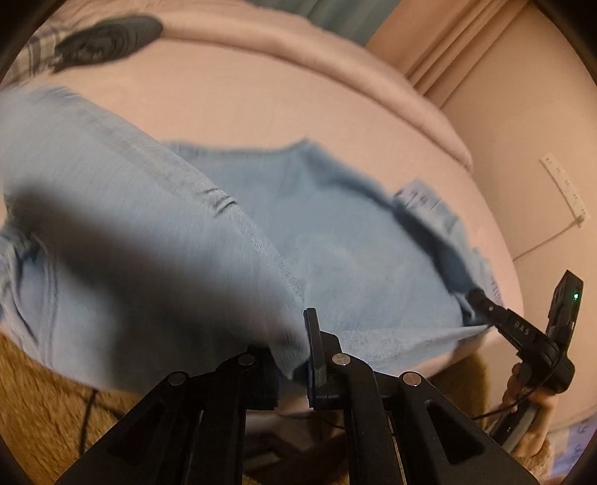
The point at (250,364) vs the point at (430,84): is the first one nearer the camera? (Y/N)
Y
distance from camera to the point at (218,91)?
25 cm
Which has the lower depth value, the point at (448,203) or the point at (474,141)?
the point at (448,203)
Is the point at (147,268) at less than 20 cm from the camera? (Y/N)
Y
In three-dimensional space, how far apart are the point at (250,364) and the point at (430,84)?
179 cm
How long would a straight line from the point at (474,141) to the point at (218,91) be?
148 cm
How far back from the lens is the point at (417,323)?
19 cm
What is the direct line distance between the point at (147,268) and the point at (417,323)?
22 cm
